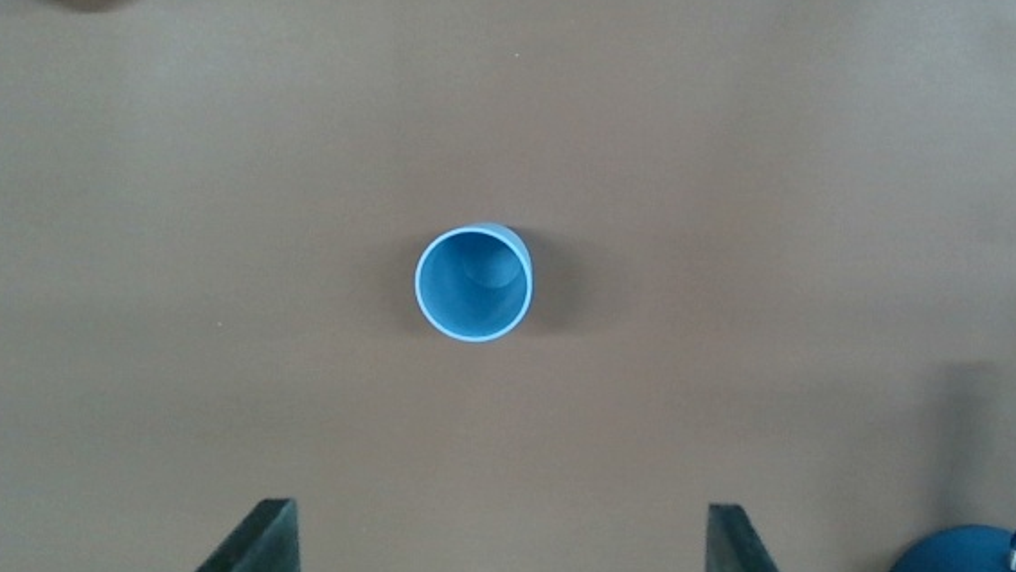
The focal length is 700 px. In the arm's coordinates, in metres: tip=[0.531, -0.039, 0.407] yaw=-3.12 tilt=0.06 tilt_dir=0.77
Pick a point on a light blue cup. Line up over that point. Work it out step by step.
Light blue cup: pixel (475, 272)
Spot straight below the gripper: (559, 261)
Error right in the image ≈ -0.068 m
Error up in the image ≈ -0.009 m
Image right, in the arm's axes = (cos(yaw), sin(yaw)) = (cos(-3.12), sin(-3.12)) = (-1.000, -0.022)
Image up, in the arm's axes = (-sin(yaw), cos(yaw)) = (0.022, -1.000)
Move = error right · image right + error up · image up = -0.068 · (-1.000, -0.022) + (-0.009) · (0.022, -1.000) = (0.068, 0.010) m
Target = tip + move = (0.531, -0.039) + (0.068, 0.010) = (0.599, -0.029) m
Length of the move = √(0.068² + 0.010²) = 0.069 m
Lined up already (within 0.02 m)? 0.069 ≥ 0.02, so no
